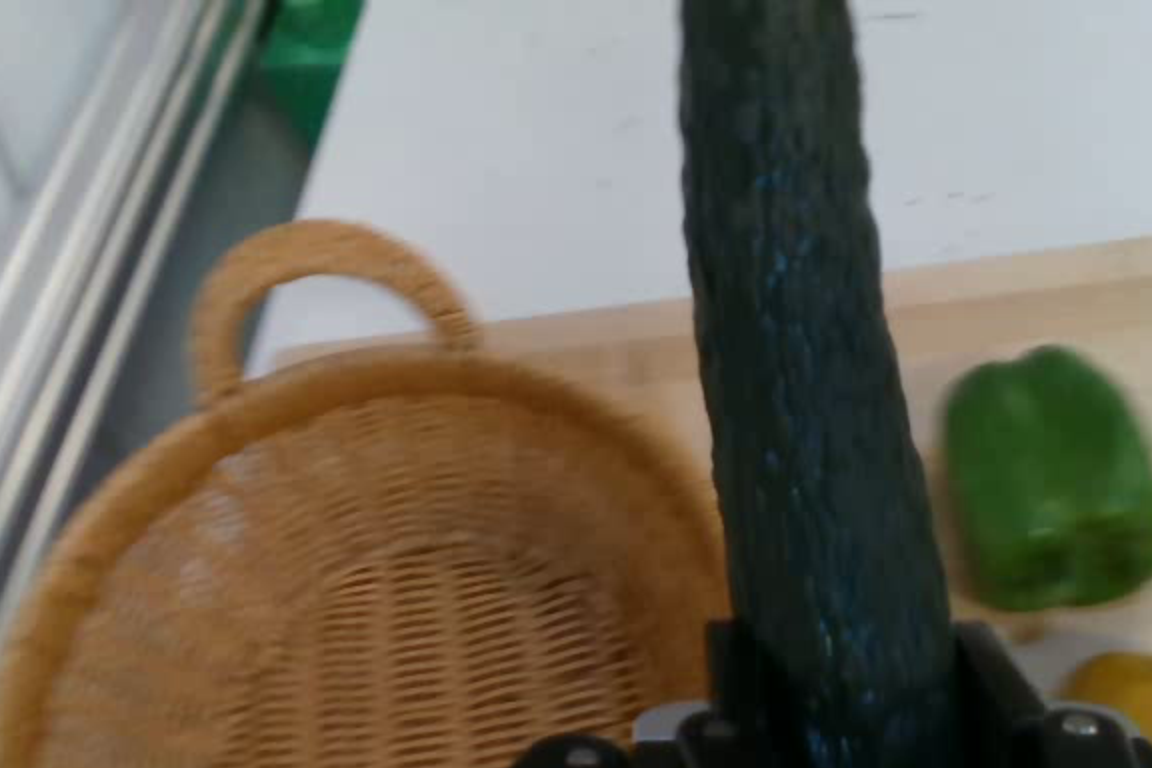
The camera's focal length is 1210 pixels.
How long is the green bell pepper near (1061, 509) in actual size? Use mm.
88 mm

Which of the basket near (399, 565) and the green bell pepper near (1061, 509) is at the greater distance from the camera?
The basket

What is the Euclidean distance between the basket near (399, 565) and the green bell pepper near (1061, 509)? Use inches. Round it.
10 in

